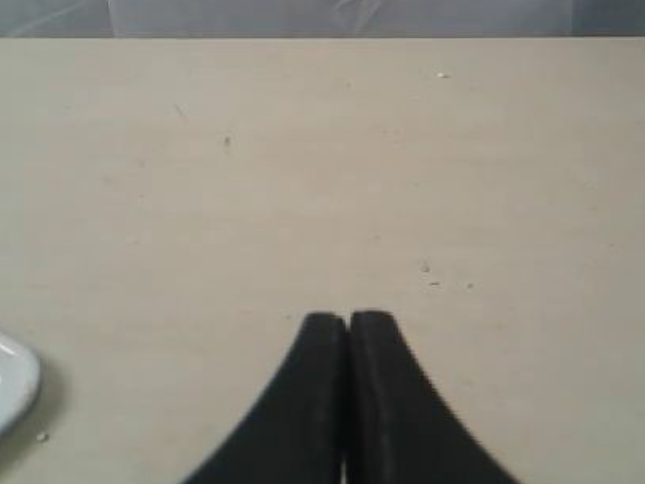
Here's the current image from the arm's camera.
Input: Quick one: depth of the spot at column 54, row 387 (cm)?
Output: Roughly 36.3 cm from the viewpoint.
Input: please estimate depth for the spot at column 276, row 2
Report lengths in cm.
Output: 77.2 cm, roughly.
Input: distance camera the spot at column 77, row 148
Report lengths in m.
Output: It's about 0.527 m away.
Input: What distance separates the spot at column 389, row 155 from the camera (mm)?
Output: I'd say 515 mm.
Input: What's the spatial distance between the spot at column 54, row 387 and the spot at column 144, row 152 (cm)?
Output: Somewhere around 20.2 cm.
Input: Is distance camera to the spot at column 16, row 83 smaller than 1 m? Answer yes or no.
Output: Yes.
